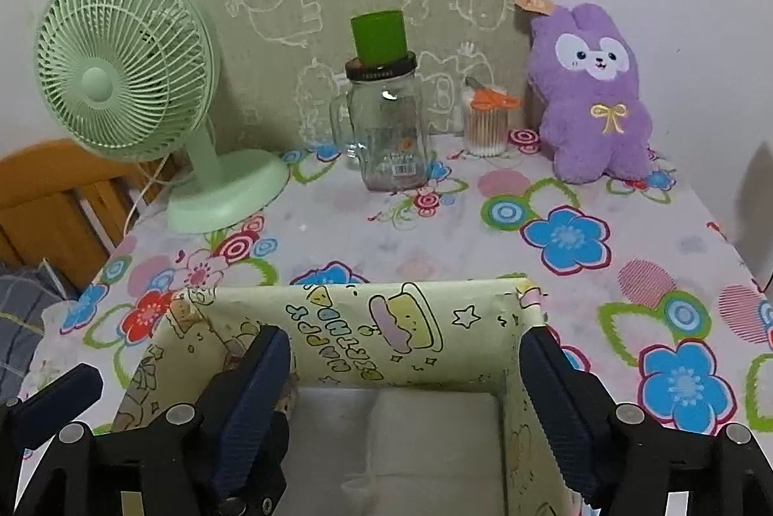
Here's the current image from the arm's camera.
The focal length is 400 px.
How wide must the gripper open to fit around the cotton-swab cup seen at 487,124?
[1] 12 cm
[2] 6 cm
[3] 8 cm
[2] 6 cm
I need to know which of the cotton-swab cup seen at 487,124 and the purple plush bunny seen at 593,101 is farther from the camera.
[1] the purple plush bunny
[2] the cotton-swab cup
[2] the cotton-swab cup
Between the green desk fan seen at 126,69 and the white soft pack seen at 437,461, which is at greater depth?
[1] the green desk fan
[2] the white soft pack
[1] the green desk fan
